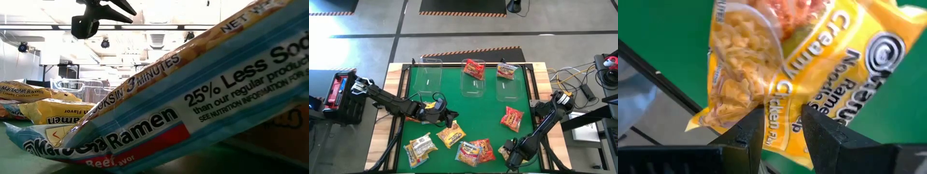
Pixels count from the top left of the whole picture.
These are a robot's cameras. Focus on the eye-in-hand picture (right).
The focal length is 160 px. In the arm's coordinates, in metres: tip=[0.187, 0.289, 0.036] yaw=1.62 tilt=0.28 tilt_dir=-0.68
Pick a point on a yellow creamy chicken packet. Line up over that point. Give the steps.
Yellow creamy chicken packet: at (811, 63)
Where the gripper would land: (787, 113)
Gap right in the image ≈ 0.011 m
Gap up in the image ≈ 0.041 m
Image right, in the arm's axes = (cos(yaw), sin(yaw)) = (cos(1.62), sin(1.62)) = (-0.049, 0.999)
Image up, in the arm's axes = (-sin(yaw), cos(yaw)) = (-0.999, -0.049)
Move = gap right × image right + gap up × image up = 0.011 × (-0.049, 0.999) + 0.041 × (-0.999, -0.049) = (-0.041, 0.009) m
New position = tip + move = (0.187, 0.289) + (-0.041, 0.009) = (0.146, 0.298) m
Distance to move = √((-0.041)² + 0.009²) = 0.042 m
Already lined up (within 0.02 m)? 0.042 ≥ 0.02, so no
